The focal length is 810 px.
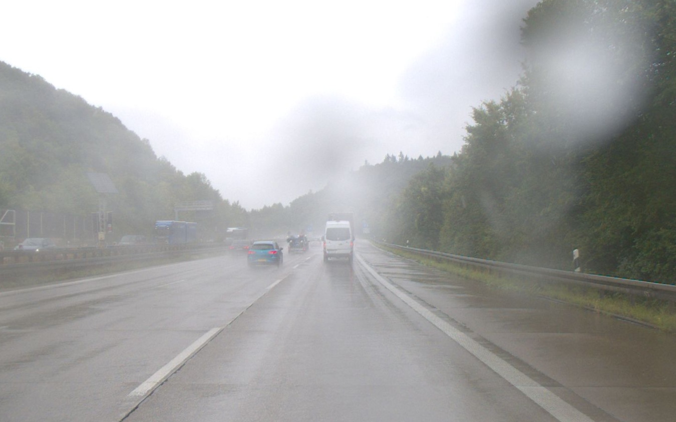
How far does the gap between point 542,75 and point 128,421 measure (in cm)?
2441

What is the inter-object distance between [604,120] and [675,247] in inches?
234

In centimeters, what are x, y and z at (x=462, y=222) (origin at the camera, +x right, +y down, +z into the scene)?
(1009, 89, 6553)

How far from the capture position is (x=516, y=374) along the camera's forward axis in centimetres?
915

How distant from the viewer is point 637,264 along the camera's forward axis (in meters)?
24.5

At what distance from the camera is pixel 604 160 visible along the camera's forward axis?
91.1 ft

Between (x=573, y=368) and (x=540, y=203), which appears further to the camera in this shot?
(x=540, y=203)

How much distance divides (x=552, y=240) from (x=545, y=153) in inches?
147

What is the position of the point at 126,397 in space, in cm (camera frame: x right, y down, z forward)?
(-196, 164, 741)

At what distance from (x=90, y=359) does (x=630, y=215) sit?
1967 cm

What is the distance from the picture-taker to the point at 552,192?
115 feet

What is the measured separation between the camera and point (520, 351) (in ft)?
36.2

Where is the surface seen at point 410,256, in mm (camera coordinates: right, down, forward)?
(5367, 3183, 59499)

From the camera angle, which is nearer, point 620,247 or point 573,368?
point 573,368

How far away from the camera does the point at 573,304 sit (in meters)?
18.8

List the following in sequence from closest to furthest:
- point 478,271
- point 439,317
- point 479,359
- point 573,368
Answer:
point 573,368
point 479,359
point 439,317
point 478,271

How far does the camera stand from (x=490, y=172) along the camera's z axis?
151 feet

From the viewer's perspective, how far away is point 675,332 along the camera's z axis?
1327cm

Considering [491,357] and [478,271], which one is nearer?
[491,357]

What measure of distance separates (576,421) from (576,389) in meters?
1.52

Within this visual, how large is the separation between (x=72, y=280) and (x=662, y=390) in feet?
80.0

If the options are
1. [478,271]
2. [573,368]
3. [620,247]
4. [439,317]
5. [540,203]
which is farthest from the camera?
[540,203]

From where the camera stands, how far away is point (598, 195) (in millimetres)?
27715
